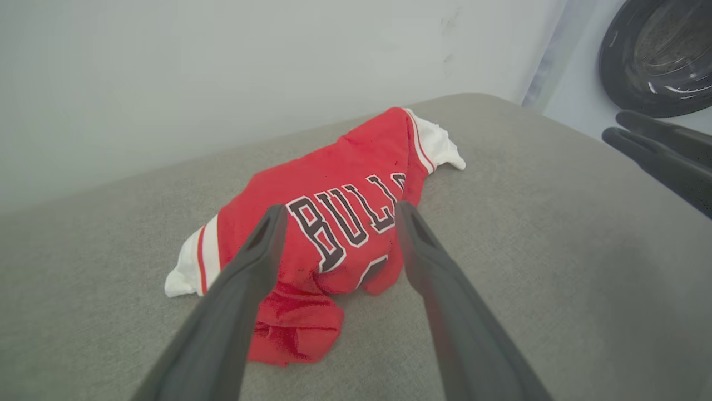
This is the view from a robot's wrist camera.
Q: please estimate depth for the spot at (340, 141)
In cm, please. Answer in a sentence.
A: In camera coordinates, the spot at (340, 141) has a depth of 31cm.
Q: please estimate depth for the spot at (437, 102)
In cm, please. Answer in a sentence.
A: In camera coordinates, the spot at (437, 102) has a depth of 56cm.
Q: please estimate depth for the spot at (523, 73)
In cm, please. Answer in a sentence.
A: In camera coordinates, the spot at (523, 73) has a depth of 99cm.
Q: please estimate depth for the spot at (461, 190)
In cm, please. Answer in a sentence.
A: In camera coordinates, the spot at (461, 190) has a depth of 33cm.
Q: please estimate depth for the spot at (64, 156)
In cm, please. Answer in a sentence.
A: In camera coordinates, the spot at (64, 156) has a depth of 42cm.
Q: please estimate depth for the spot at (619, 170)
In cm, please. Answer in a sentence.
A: In camera coordinates, the spot at (619, 170) has a depth of 40cm.
